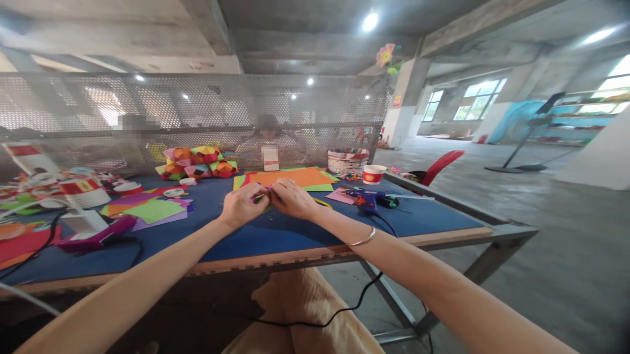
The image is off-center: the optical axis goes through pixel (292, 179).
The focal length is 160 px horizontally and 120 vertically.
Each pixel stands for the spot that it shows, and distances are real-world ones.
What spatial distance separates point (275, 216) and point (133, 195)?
52.3cm

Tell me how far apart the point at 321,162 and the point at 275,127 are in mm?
687

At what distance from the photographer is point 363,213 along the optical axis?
1.235 feet

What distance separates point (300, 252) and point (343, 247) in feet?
0.26

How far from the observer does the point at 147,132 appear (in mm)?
1089

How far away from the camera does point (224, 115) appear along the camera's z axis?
20.070 ft

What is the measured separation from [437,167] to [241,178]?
132.3cm

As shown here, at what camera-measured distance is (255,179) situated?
62.0 centimetres

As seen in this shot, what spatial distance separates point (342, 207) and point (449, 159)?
1.19 m

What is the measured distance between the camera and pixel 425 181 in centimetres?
111.8

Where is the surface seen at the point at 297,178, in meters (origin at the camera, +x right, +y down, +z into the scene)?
(0.020, -0.004, 0.611)

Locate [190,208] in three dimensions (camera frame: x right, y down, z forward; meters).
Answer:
(-0.284, 0.106, 0.436)

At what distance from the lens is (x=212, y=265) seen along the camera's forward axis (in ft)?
0.84

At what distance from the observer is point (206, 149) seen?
1.995 feet

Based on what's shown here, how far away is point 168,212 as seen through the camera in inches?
16.23

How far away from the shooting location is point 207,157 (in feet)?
2.03

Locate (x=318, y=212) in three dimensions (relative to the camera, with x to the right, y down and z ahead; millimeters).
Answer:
(50, 86, 304)
